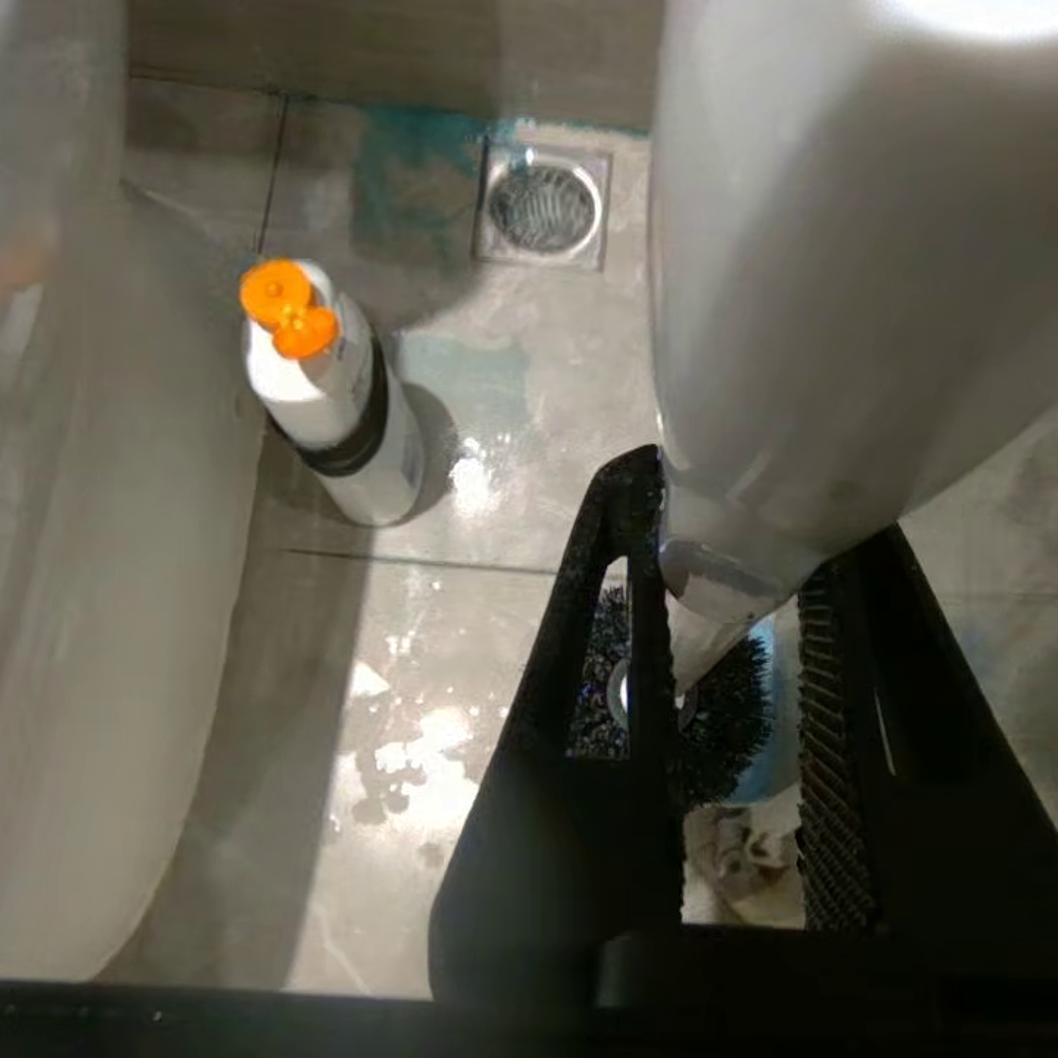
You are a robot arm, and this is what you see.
In the camera image, is it false that the floor drain at (544, 181) isn't on the white bottle at (328, 387)'s left?
Answer:
No
Suppose the floor drain at (544, 181) is dragged straight away from the white bottle at (328, 387). Which way does it move in the camera's view, left or right?
Answer:
Right
With pixel rows counted downward from the top edge, which has the larger row number, the floor drain at (544, 181) or the white bottle at (328, 387)?
Answer:
The white bottle
